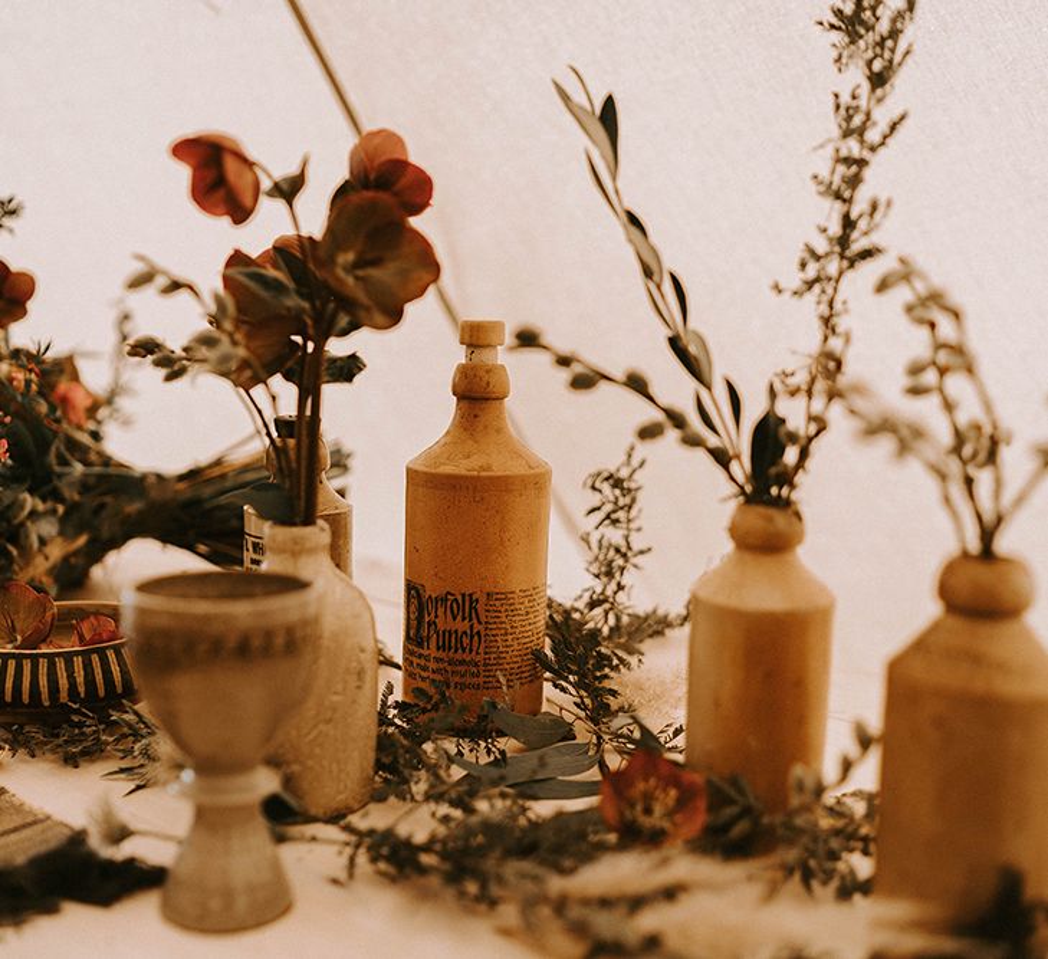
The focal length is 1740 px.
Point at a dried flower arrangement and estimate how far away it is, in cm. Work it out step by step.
Pixel: (296, 291)
Endpoints: (253, 503), (365, 132)
Size in the image = sqrt((365 - 253)^2 + (503 - 132)^2) = 388 px
True size: about 19.4 cm
Distance from the camera = focal length * true size / size in the image = 1740 * 19.4 / 388 = 87.0 cm
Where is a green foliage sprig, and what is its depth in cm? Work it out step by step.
Pixel: (605, 614)
Endpoints: (597, 741), (631, 447)
Size in the image = sqrt((631 - 597)^2 + (741 - 447)^2) = 296 px
True size: about 18.5 cm
Distance from the camera = focal length * true size / size in the image = 1740 * 18.5 / 296 = 108.8 cm
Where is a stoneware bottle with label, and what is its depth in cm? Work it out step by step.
Pixel: (477, 545)
Endpoints: (475, 709), (480, 321)
Size in the image = sqrt((480 - 475)^2 + (709 - 321)^2) = 388 px
True size: about 22.7 cm
Distance from the camera = focal length * true size / size in the image = 1740 * 22.7 / 388 = 101.8 cm
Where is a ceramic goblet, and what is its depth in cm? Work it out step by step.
Pixel: (223, 725)
Endpoints: (220, 572), (229, 929)
Size in the image = sqrt((229 - 220)^2 + (929 - 572)^2) = 357 px
True size: about 16.1 cm
Distance from the camera = focal length * true size / size in the image = 1740 * 16.1 / 357 = 78.5 cm
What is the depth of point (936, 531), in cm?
129.7
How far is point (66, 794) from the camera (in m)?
0.944
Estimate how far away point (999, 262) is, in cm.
109.1
